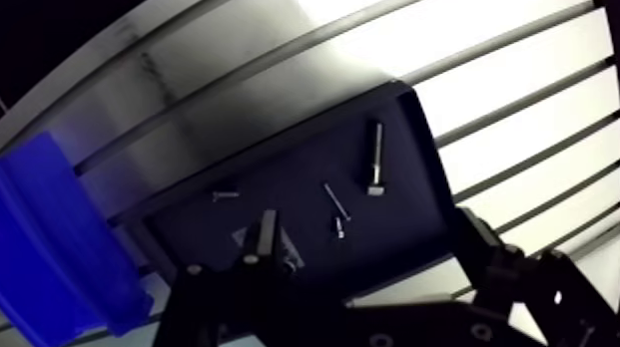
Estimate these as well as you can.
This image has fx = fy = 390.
### Need depth of the surface at (144, 68) from the camera. Answer in mm.
about 227mm

### Need depth of the thin screw @ (334, 199) from the camera. Answer in mm.
about 261mm

### Need depth of the surface at (49, 186) from the camera. Answer in mm.
about 219mm

### Need depth of the surface at (602, 231) from the camera. Answer in mm.
about 302mm

### Need depth of the surface at (607, 204) from the camera. Answer in mm.
about 289mm

